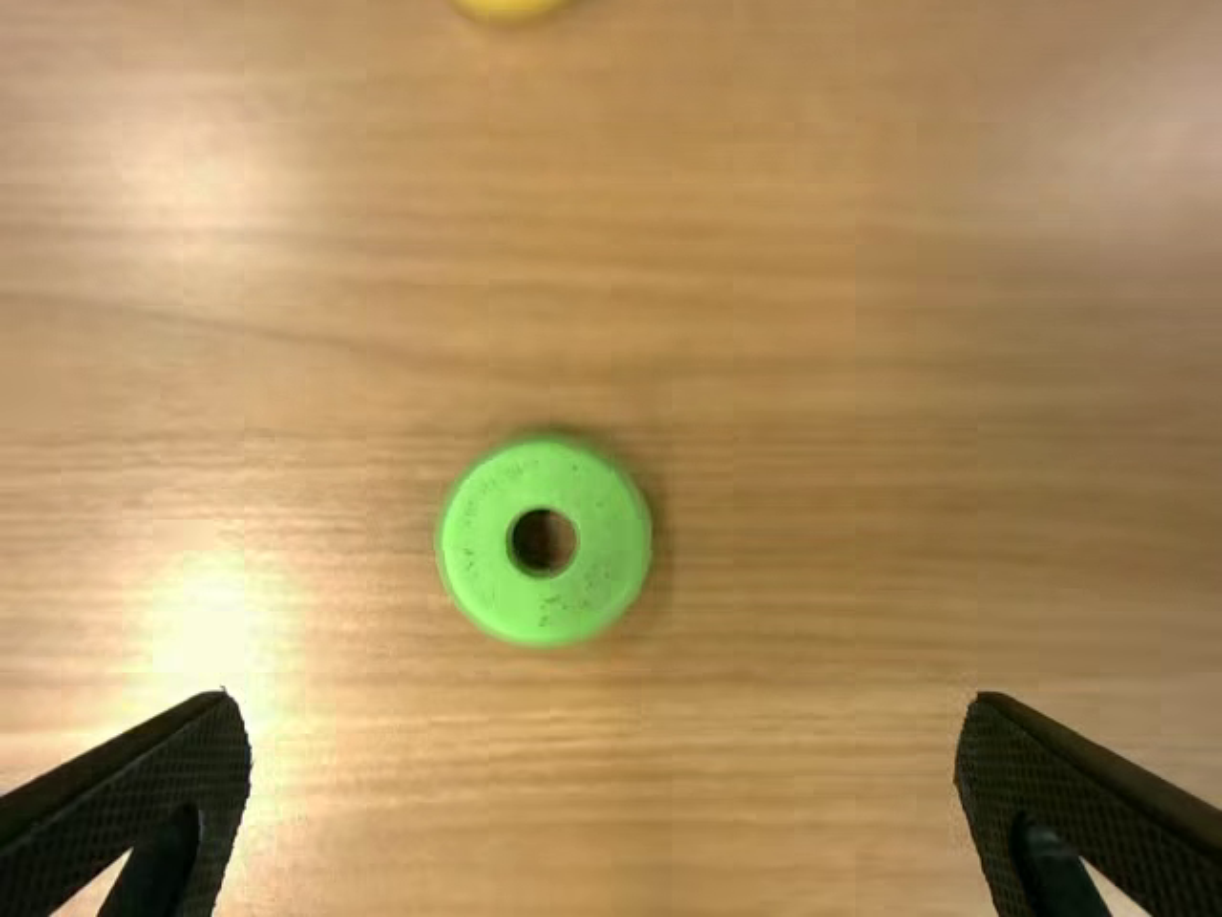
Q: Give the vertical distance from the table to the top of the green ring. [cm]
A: Approximately 2.1 centimeters
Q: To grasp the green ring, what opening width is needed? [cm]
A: Approximately 5.0 centimeters
